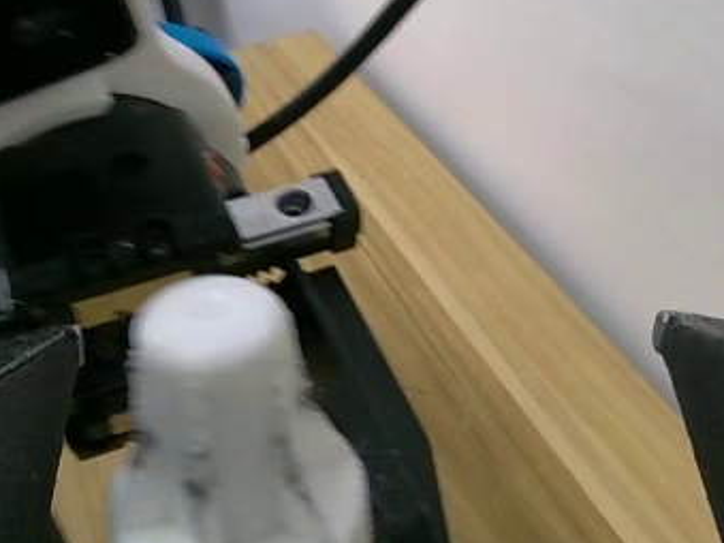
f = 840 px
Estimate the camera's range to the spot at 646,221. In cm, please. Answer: 37.2 centimeters
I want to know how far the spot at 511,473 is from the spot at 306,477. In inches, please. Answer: 10.0 inches
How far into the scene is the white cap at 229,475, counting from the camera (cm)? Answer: 7.6 centimeters
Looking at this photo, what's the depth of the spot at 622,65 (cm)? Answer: 35.4 centimeters
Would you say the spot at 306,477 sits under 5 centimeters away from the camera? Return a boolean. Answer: False
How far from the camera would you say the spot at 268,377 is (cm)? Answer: 7.4 centimeters
